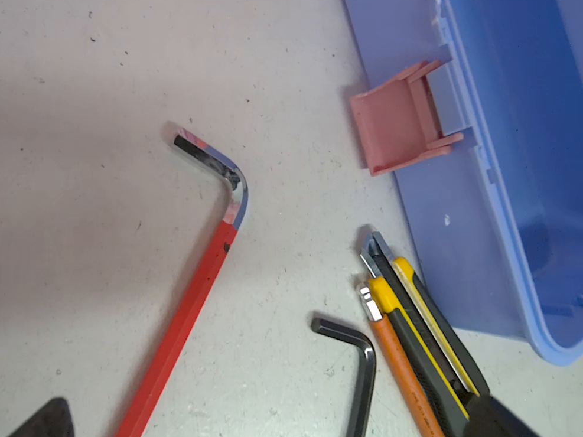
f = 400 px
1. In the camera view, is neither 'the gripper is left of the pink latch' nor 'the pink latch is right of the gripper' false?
yes
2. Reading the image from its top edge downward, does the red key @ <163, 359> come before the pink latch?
no
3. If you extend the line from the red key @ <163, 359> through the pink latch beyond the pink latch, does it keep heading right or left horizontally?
right
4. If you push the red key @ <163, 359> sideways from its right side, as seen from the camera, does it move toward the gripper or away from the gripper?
away from the gripper
